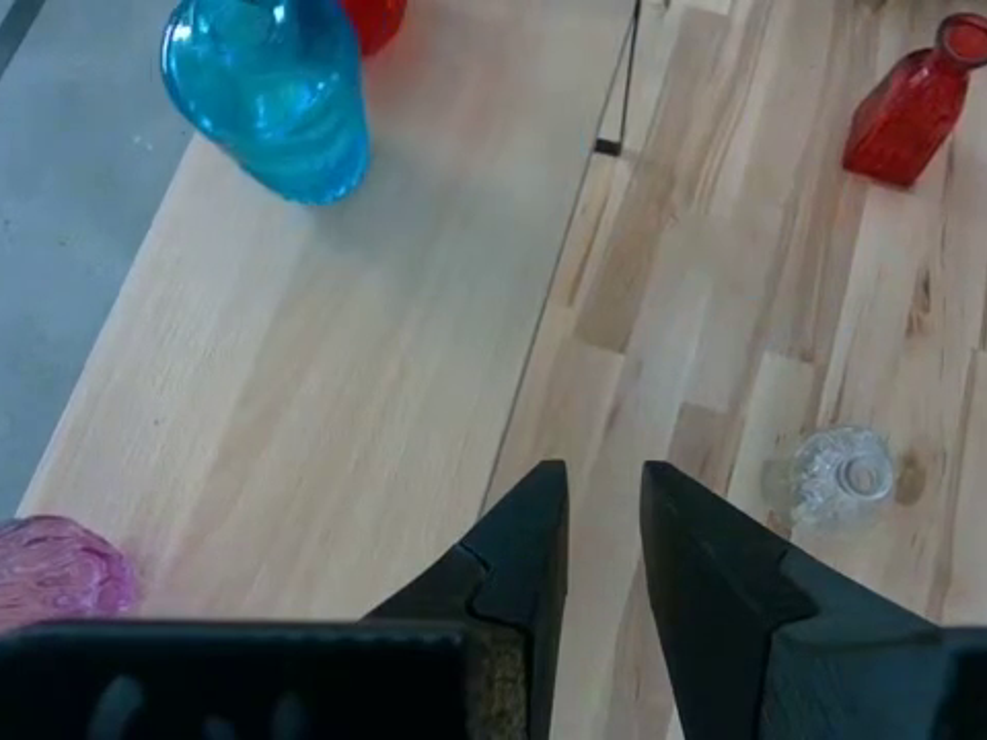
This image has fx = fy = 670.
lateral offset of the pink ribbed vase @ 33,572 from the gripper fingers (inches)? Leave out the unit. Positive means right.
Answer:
-7.6
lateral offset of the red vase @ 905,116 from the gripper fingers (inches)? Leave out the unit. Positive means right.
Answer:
8.6
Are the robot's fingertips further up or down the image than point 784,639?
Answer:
up
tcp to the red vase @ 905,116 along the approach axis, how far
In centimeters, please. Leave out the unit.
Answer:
36.3
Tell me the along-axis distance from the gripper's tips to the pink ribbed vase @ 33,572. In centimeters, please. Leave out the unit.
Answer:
9.8
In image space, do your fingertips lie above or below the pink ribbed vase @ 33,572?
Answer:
above
